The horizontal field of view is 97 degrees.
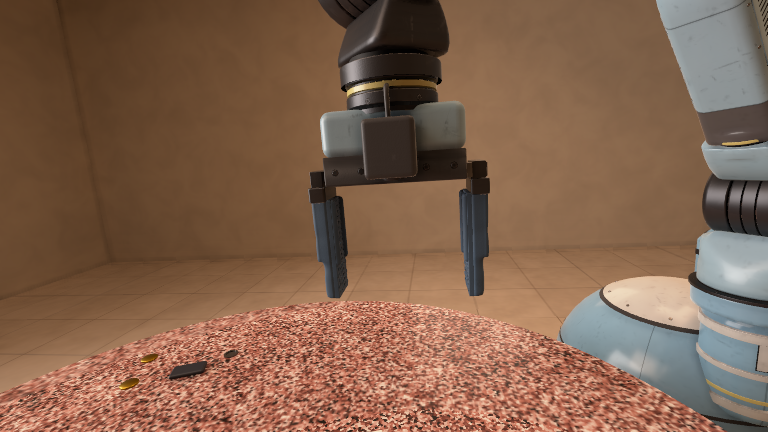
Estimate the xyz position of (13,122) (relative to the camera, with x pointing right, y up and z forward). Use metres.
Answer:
(-3.805, 0.960, 3.538)

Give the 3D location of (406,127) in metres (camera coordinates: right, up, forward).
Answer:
(0.013, 0.051, 0.199)

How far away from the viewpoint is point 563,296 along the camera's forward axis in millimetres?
2570

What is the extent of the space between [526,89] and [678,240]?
2221mm

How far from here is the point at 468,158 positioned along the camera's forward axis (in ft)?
12.140

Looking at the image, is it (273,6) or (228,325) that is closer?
(228,325)

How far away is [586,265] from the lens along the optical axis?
3.184m

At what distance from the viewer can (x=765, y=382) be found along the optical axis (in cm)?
58.8

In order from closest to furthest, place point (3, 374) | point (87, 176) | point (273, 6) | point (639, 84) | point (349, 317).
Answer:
point (349, 317) < point (3, 374) < point (639, 84) < point (273, 6) < point (87, 176)

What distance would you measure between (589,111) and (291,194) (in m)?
3.301

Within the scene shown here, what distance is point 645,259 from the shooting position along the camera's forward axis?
127.25 inches

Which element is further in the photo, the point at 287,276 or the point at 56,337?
the point at 287,276

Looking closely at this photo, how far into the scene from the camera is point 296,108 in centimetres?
385.2

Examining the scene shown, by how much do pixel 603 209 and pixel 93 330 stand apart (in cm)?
467.1

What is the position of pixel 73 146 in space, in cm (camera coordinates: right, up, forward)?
(-371.5, 83.1, 412.1)

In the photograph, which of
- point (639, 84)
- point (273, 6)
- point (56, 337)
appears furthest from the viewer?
point (273, 6)

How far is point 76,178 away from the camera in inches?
162.94

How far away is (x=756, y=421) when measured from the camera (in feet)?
1.990

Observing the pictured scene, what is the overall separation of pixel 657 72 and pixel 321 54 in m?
3.355

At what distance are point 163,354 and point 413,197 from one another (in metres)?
3.264

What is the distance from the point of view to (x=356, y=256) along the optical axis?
13.149 ft

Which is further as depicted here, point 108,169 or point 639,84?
point 108,169

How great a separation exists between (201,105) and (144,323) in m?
2.526
